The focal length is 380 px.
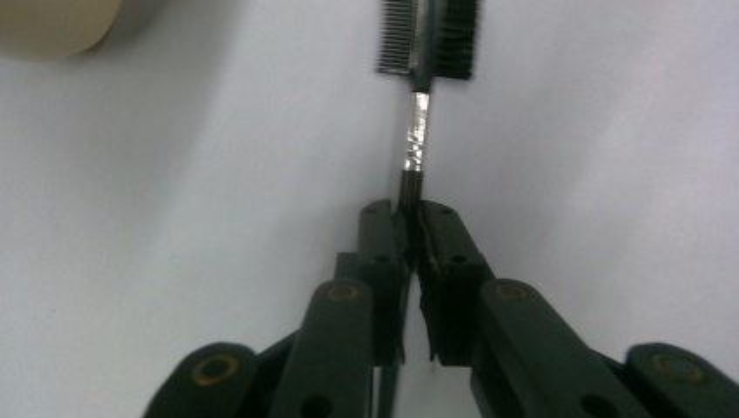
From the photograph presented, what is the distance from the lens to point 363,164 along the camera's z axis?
10.4 cm

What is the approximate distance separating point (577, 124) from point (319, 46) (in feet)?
0.242

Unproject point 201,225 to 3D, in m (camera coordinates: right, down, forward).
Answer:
(-0.047, 0.005, 0.104)

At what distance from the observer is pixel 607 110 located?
0.105 m

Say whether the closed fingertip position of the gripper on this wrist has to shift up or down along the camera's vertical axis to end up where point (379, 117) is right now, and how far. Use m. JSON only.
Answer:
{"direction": "up", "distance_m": 0.032}

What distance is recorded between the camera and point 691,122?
0.349 feet

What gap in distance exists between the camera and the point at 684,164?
0.108 meters

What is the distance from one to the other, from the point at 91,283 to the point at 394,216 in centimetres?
8.7

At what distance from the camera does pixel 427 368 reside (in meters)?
0.114

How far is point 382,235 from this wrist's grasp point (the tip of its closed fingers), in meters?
0.036

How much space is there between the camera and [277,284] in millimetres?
108

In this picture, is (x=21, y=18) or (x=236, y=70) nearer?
(x=21, y=18)

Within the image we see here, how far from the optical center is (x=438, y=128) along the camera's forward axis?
0.103 metres

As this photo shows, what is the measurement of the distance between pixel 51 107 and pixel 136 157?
0.079 feet

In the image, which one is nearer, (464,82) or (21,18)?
(21,18)

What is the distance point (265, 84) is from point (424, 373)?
0.312 ft

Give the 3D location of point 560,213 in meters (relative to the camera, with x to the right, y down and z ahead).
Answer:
(0.055, 0.001, 0.109)

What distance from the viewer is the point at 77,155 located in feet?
0.326

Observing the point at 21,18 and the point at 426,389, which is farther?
the point at 426,389

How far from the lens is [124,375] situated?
11.0 cm

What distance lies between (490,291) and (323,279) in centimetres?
5.4

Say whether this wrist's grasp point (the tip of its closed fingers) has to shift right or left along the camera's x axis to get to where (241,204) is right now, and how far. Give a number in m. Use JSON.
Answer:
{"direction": "left", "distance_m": 0.045}

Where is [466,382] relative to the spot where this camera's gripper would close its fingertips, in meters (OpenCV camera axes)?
(0.020, 0.046, 0.003)

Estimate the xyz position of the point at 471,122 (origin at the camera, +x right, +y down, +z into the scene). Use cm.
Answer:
(2.8, -2.4, 10.3)

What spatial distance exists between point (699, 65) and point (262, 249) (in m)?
0.132
